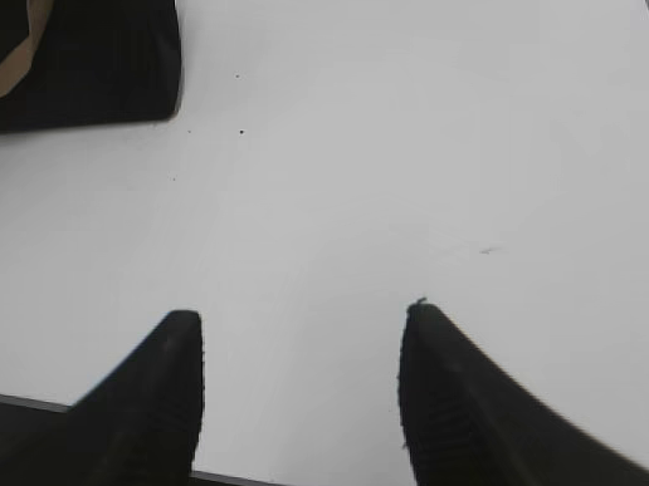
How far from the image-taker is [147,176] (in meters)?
0.461

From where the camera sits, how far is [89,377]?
1.219 ft

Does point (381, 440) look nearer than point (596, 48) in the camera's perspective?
Yes

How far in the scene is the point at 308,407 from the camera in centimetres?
37.0

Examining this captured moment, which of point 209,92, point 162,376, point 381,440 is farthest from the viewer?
point 209,92

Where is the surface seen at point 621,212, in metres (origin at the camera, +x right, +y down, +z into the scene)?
(0.223, -0.023, 0.470)

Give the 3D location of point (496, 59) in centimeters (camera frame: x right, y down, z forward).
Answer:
(15.5, -16.7, 56.2)

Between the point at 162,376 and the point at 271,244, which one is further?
the point at 271,244

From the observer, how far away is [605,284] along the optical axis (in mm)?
434

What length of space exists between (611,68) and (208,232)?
0.395 m

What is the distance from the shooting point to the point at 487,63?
0.558 meters

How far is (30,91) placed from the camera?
45.4 cm

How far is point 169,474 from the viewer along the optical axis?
93 millimetres

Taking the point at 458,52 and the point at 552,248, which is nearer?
the point at 552,248

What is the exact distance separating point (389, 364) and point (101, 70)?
11.72 inches

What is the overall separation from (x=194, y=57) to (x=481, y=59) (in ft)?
0.844

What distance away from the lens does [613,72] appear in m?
0.561

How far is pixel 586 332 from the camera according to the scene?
0.411 meters

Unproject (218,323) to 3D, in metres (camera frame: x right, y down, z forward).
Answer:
(-0.068, 0.052, 0.397)

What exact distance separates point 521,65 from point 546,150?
101 mm

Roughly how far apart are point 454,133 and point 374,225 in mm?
119

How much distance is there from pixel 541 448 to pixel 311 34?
540 millimetres

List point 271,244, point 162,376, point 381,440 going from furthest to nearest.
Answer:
point 271,244
point 381,440
point 162,376
